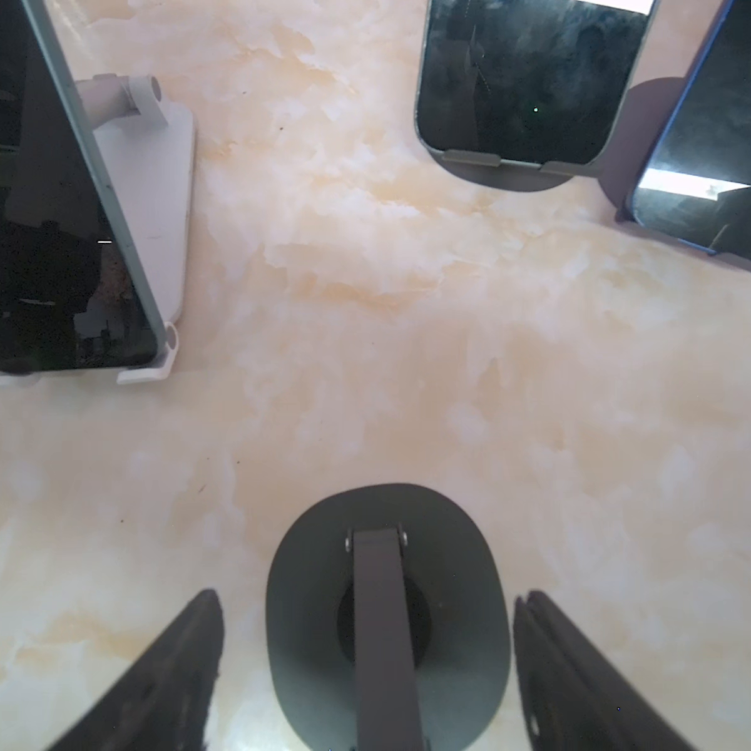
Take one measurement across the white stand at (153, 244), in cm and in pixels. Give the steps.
Real size: about 12.4 cm
Opposite edges: (132, 77), (170, 371)
Apparent size = sqrt((170 - 132)^2 + (371 - 77)^2) = 296 px
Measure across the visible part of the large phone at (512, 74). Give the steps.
Real size: about 6.9 cm
Opposite edges: (421, 64), (626, 88)
Apparent size = sqrt((626 - 421)^2 + (88 - 64)^2) = 206 px
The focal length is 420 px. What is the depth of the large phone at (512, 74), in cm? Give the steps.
Distance from the camera = focal length * real size / apparent size = 420 * 6.9 / 206 = 14.1 cm
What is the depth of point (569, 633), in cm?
7.7
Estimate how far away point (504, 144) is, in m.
0.15
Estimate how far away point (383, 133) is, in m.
0.20
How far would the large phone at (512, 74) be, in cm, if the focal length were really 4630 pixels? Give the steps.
Distance from the camera = focal length * real size / apparent size = 4630 * 6.9 / 206 = 155.1 cm
